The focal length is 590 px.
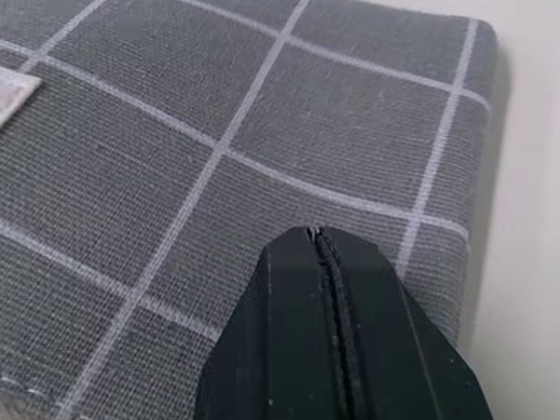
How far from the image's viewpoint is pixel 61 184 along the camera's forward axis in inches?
3.92

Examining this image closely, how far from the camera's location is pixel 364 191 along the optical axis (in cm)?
11.0

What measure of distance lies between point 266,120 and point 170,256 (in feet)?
0.12

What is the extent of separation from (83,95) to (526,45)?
109mm

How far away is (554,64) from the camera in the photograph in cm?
14.4

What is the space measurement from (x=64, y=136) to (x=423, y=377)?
7.6 cm

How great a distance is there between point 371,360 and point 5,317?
5.5 cm

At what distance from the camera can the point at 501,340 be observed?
10.0cm

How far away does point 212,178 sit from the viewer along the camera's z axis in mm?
108

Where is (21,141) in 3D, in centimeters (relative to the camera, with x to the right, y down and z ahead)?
(-4.6, -1.2, 10.2)

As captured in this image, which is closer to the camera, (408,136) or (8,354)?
(8,354)

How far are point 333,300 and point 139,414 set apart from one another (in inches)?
1.22

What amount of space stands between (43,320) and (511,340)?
76 millimetres

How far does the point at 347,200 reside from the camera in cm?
10.9

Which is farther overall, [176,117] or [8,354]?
[176,117]

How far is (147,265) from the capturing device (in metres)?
0.09

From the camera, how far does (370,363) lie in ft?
0.21

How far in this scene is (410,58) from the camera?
5.21 inches

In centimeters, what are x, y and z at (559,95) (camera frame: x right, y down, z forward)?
(6.5, -2.7, 13.7)

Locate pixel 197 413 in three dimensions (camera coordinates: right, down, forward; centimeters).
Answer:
(-0.9, 2.2, 6.3)

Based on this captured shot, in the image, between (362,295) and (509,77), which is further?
(509,77)
